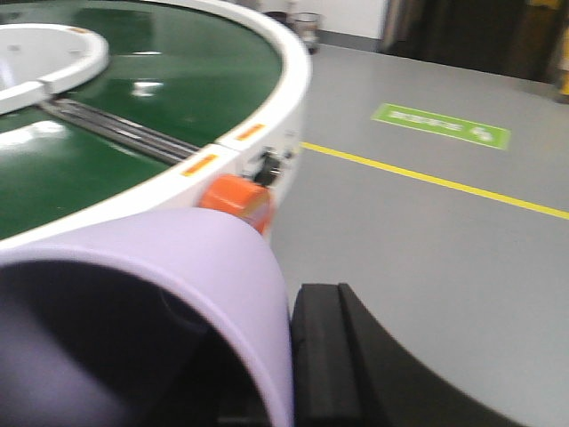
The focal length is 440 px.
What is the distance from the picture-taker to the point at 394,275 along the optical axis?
5.572ft

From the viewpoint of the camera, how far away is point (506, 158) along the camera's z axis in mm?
2411

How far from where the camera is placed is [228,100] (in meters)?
1.044

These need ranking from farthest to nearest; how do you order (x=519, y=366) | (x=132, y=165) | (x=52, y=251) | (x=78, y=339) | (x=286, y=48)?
(x=519, y=366)
(x=286, y=48)
(x=132, y=165)
(x=78, y=339)
(x=52, y=251)

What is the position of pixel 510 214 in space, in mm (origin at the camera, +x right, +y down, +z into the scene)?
(1034, 79, 2008)

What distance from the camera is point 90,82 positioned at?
43.18 inches

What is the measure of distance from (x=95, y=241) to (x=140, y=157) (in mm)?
780

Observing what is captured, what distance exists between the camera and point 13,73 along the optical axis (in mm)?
1375

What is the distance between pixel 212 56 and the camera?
1.271m

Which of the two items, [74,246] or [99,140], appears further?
[99,140]

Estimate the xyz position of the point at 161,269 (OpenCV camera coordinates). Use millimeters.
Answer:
(-23, 14, 84)

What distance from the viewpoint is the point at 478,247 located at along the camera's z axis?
183.1 cm

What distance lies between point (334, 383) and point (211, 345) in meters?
0.044

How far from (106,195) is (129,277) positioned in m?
0.634

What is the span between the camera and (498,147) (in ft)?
8.230

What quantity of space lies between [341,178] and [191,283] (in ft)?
7.119

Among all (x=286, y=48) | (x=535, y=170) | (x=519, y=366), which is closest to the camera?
(x=286, y=48)

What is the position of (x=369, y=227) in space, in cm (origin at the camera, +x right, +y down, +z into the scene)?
(37.9, 13.1, 192.7)

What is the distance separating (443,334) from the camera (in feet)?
4.875

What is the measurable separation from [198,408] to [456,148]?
2.610 meters

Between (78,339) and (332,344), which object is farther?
(78,339)

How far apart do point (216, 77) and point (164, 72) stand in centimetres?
14.2
